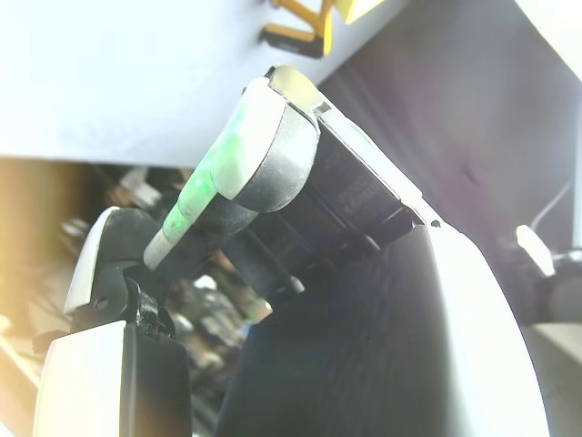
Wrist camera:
How far is pixel [6, 148] from me, looking through this camera? Tell me briefly.
The depth of pixel [6, 148] is 26.7 cm.

Please tell me the depth of pixel [140, 56] as seen from the camera. Tell me briefly.
In this image, the depth of pixel [140, 56] is roughly 30.6 cm.

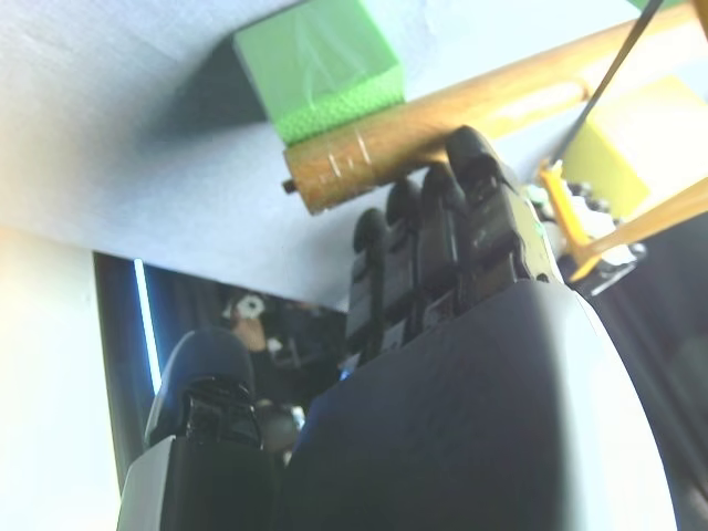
How far is pixel [335, 232] from me, looking through this camera? Tell me briefly.
The depth of pixel [335, 232] is 36.6 cm.

Please tell me the depth of pixel [291, 272] as seen from the camera. Tell me briefly.
In this image, the depth of pixel [291, 272] is roughly 39.6 cm.

